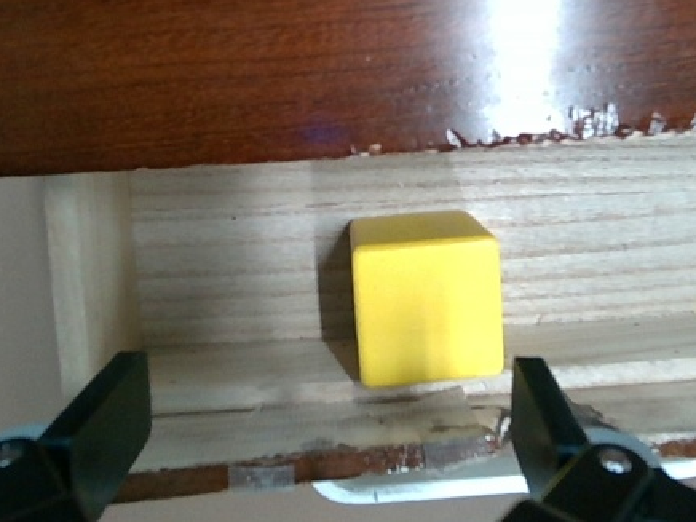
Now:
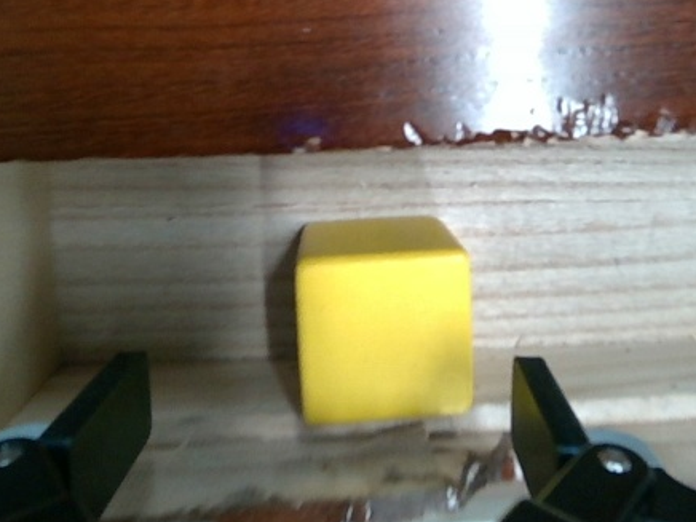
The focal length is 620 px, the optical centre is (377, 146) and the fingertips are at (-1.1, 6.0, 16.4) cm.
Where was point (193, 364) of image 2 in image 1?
[259, 344]
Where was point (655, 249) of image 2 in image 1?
[658, 235]
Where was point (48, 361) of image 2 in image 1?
[135, 343]
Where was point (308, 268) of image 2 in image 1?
[358, 257]
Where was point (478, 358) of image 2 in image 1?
[506, 333]
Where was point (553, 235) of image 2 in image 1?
[567, 224]
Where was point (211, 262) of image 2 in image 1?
[271, 255]
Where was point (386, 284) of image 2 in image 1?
[428, 267]
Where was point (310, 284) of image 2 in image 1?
[361, 271]
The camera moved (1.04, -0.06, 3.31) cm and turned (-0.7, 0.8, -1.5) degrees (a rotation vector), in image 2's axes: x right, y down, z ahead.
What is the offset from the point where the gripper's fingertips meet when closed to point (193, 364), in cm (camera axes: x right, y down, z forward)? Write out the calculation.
Match in image 1: (259, 344)
Lens distortion: small
With the camera's turn undone = (259, 344) rotated by (0.7, -0.8, 1.5) degrees = (245, 333)
Disparity in x = 245 − 193 = 52 px
Pixels from centre = 245 − 377 = -132 px
Depth = (focal length × move right − pixels from centre × move ahead) ÷ disparity = (620 × 1.04 − (-132) × 3.31) ÷ 52 = (644.8 − (-436.92)) ÷ 52 = 1081.72 ÷ 52 = 20.8 cm
Right of the camera = (x − centre x) × depth ÷ focal length = (193 − 377) × 20.8 ÷ 620 = -6.2 cm
Down from the camera = (y − centre y) × depth ÷ focal length = (364 − 146) × 20.8 ÷ 620 = 7.3 cm
Offset = (right, down, depth) − fingertips = (-6.2, 7.3, 20.8) − (-1.1, 6.0, 16.4) = (-5.1, 1.3, 4.4) cm
Between the fingers? no
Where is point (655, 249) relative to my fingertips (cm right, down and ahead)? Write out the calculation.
Match in image 1: (658, 235)
Lens distortion: small
With the camera's turn undone = (658, 235) rotated by (0.7, -0.8, 1.5) degrees = (645, 234)
Disparity in y = 234 − 249 = -15 px
Pixels from centre = 234 − 146 = 88 px
Depth = (focal length × move down − pixels from centre × move ahead) ÷ disparity = (620 × (-0.06) − 88 × 3.31) ÷ (-15) = (-37.2 − 291.28) ÷ (-15) = -328.48 ÷ (-15) = 21.9 cm
Right of the camera = (x − centre x) × depth ÷ focal length = (655 − 377) × 21.9 ÷ 620 = 9.8 cm
Down from the camera = (y − centre y) × depth ÷ focal length = (249 − 146) × 21.9 ÷ 620 = 3.6 cm
Offset = (right, down, depth) − fingertips = (9.8, 3.6, 21.9) − (-1.1, 6.0, 16.4) = (10.9, -2.4, 5.5) cm
Between the fingers? no
